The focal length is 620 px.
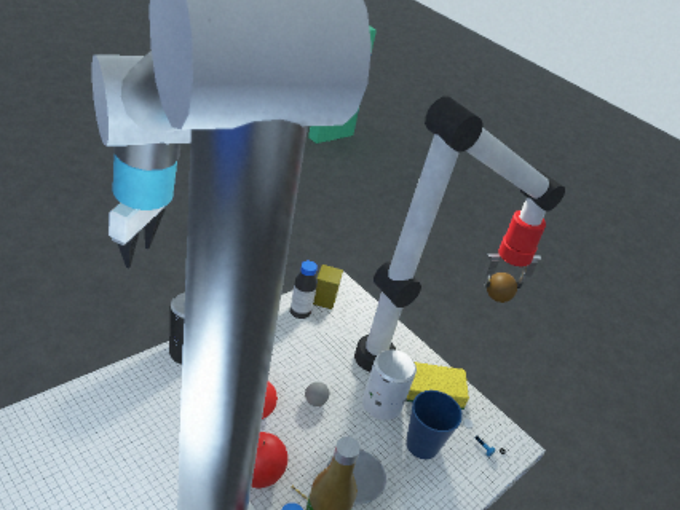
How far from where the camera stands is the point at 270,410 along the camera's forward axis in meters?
1.020

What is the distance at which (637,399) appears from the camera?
92.42 inches

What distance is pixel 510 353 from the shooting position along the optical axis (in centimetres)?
242.9

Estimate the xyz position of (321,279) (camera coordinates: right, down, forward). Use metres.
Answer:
(-0.035, 0.050, 1.251)

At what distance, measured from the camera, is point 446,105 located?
2.902 ft

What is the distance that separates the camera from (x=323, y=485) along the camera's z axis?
0.790 meters

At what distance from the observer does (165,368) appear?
1.099 metres

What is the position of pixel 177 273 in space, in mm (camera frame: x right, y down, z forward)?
(-620, 71, 2456)

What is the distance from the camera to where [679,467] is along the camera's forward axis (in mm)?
2109

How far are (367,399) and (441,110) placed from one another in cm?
51.1

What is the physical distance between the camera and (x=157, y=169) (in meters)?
0.748

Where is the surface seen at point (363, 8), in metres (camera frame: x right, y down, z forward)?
(0.014, -0.146, 0.366)

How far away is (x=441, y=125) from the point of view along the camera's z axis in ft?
2.892
